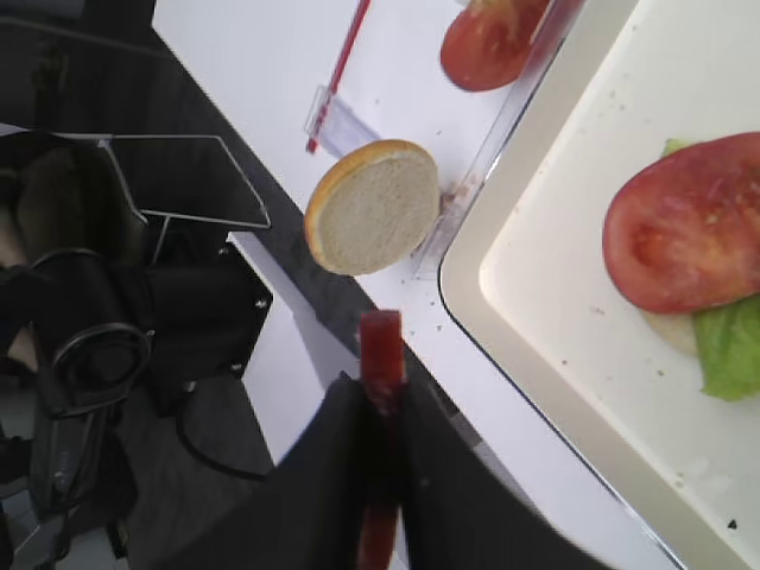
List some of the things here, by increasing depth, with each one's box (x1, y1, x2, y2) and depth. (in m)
1. green lettuce leaf: [663, 139, 760, 401]; 0.225 m
2. red tomato slice: [603, 133, 760, 314]; 0.228 m
3. bread bun: [641, 311, 698, 357]; 0.241 m
4. red tomato slice: [441, 0, 550, 91]; 0.277 m
5. white tray: [443, 0, 760, 569]; 0.314 m
6. bread bun: [304, 140, 439, 276]; 0.320 m
7. red stick: [306, 0, 370, 153]; 0.416 m
8. clear plastic container: [306, 0, 583, 279]; 0.423 m

